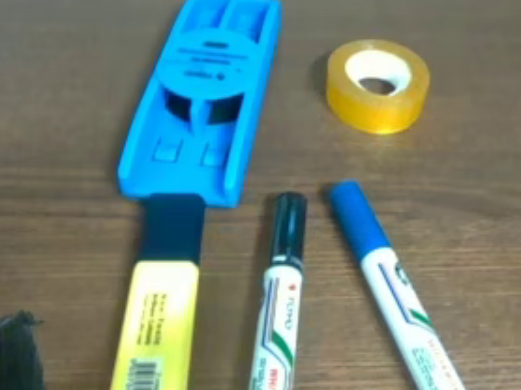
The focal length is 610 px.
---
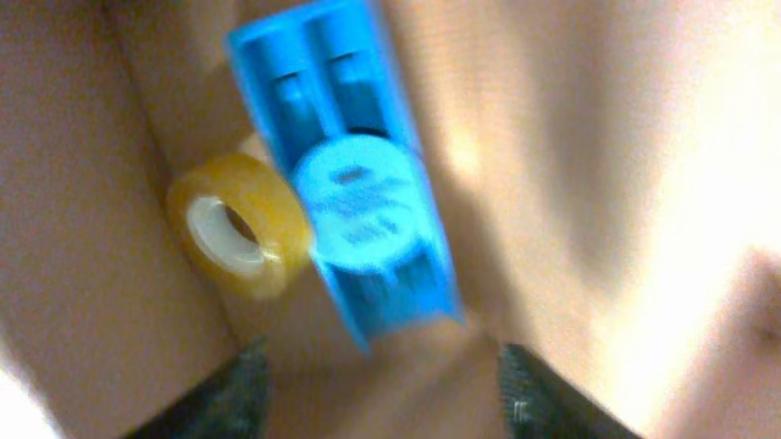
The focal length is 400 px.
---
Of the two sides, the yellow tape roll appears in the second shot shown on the left.
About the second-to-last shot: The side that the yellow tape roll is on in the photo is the right.
